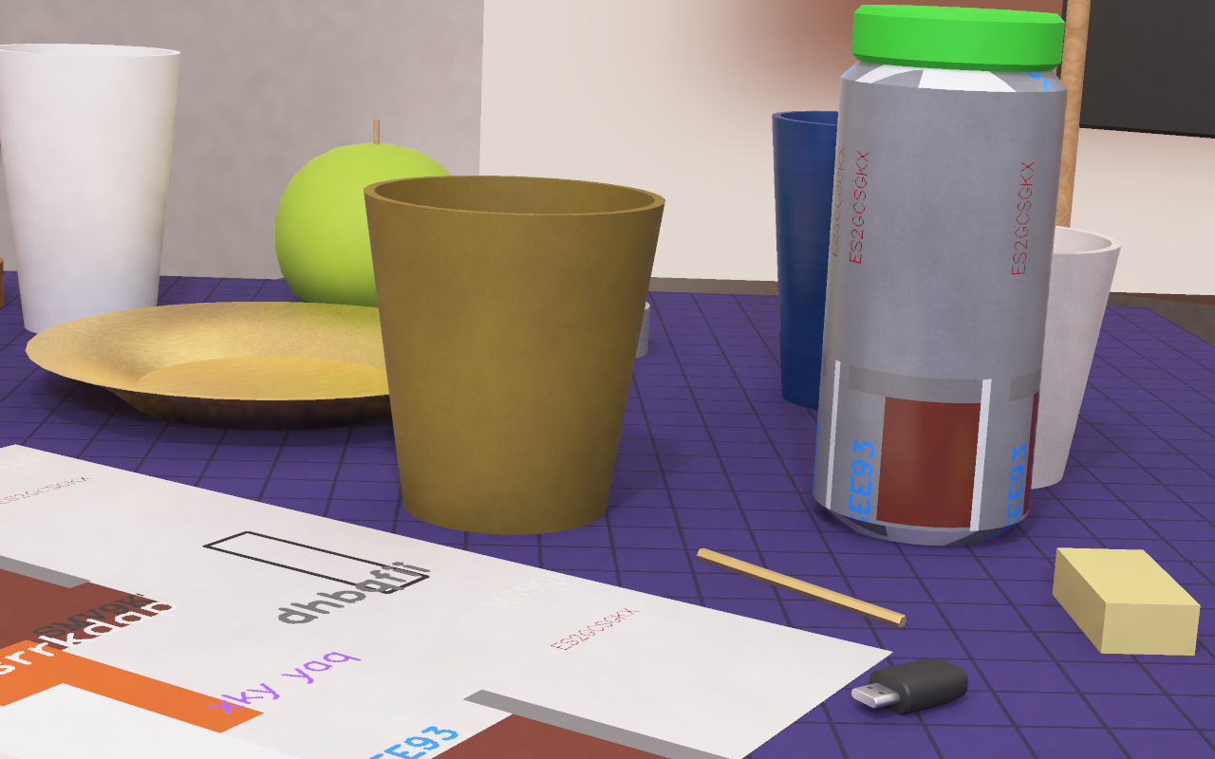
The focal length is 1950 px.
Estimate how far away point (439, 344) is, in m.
0.527
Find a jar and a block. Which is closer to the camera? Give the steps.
Jar: pixel (939, 271), depth ≈ 52.6 cm
Block: pixel (1126, 601), depth ≈ 46.7 cm
Depths: 46.7 < 52.6
Closer to the camera: block
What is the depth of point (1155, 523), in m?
0.580
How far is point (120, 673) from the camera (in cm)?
42.9
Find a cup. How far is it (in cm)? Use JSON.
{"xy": [86, 174], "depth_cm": 75.3}
